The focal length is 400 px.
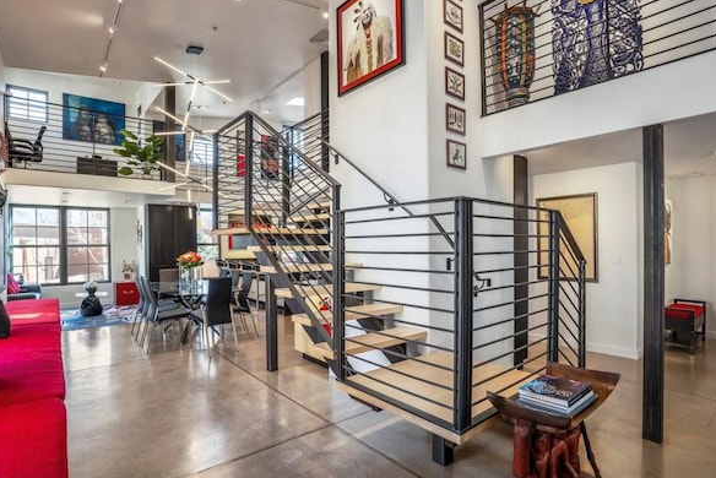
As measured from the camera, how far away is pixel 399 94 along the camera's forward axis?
11.9 feet

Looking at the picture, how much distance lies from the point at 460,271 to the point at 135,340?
17.8 ft

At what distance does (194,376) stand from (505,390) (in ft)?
10.5

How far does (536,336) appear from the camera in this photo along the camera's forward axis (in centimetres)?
566

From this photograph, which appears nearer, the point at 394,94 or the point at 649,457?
the point at 649,457

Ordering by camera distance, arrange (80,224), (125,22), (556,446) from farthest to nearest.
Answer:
(80,224)
(125,22)
(556,446)

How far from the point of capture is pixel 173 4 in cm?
471

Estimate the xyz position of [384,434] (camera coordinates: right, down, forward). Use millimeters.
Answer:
(190, 1430, 2942)

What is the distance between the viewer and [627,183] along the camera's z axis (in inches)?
190

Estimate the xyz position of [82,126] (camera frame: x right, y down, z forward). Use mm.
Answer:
(-6778, -2761, 9699)

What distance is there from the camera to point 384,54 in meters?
3.74

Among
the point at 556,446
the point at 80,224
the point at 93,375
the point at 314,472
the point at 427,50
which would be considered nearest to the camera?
the point at 556,446

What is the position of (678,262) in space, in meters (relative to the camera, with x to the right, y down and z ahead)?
(4.72, 0.35, 6.06)

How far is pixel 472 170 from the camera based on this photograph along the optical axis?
149 inches

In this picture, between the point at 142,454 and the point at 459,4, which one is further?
the point at 459,4

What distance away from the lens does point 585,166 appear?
501 centimetres

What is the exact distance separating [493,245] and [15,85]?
425 inches

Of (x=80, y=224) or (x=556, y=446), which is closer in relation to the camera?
(x=556, y=446)

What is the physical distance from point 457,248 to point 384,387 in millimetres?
1060

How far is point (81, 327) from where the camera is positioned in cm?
682

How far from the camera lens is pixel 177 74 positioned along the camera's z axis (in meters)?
6.84

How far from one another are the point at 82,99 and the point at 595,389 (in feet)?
38.7

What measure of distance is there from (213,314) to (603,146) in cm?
481
